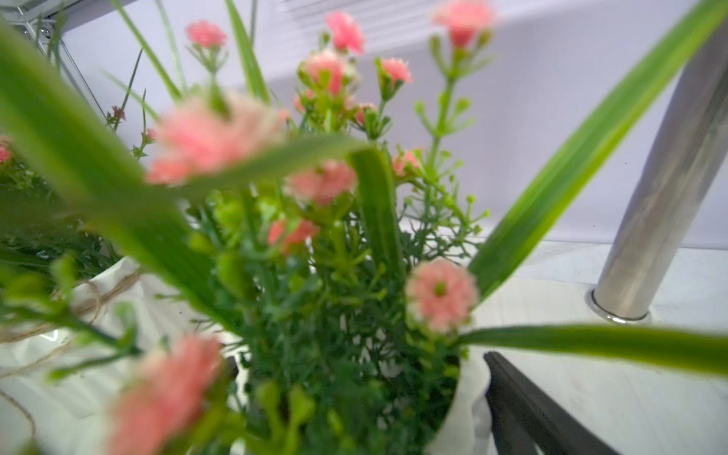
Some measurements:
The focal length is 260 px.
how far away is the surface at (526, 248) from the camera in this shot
about 7.3 cm
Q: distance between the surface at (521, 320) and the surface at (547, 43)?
about 26.2 cm
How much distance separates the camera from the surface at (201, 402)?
about 6.4 cm
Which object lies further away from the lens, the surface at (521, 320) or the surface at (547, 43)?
the surface at (547, 43)
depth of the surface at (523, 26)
about 26.0 cm
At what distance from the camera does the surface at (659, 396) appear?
about 12.7 cm
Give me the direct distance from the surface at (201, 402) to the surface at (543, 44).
about 36.9 cm
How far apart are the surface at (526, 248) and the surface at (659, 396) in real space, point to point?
about 13.7 cm
